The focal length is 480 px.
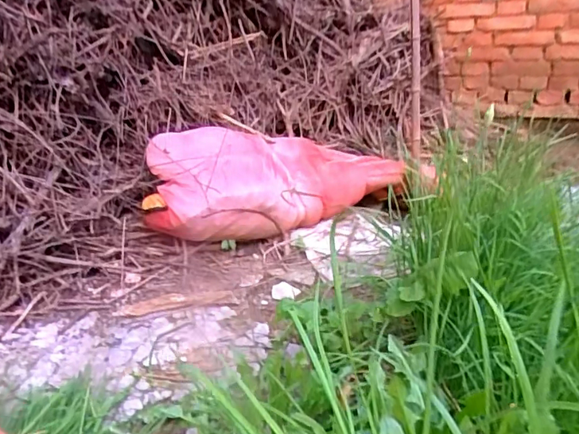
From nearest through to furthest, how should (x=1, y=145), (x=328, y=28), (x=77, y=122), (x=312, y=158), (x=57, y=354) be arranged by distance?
(x=57, y=354) → (x=1, y=145) → (x=77, y=122) → (x=312, y=158) → (x=328, y=28)

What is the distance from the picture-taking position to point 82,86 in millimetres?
1247

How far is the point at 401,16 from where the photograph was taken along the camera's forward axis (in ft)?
5.63

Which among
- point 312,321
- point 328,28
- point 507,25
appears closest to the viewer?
point 312,321

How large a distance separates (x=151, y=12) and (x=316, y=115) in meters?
0.63

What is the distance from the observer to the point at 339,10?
155.8 centimetres

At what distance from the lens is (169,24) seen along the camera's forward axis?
64.73 inches

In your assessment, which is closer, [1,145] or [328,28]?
[1,145]

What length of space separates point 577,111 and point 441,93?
551mm

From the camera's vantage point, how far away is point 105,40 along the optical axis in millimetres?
1249

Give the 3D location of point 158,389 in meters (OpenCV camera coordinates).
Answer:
(-0.219, 0.289, 0.775)

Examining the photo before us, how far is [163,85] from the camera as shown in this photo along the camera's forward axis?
140.5 cm

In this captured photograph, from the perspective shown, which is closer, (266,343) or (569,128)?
(266,343)

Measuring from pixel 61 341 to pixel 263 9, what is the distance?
1.23m

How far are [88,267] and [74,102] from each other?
16.15 inches

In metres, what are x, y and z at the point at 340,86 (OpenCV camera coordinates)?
(0.159, -0.419, 1.601)

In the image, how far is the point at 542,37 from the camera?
1946mm

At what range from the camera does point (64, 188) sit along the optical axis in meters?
1.14

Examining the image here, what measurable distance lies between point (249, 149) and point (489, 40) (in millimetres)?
1220

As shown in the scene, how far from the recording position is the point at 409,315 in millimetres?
700

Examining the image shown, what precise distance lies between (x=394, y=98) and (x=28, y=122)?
1162 millimetres

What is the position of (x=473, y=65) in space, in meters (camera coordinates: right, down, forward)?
(0.713, -0.588, 1.989)
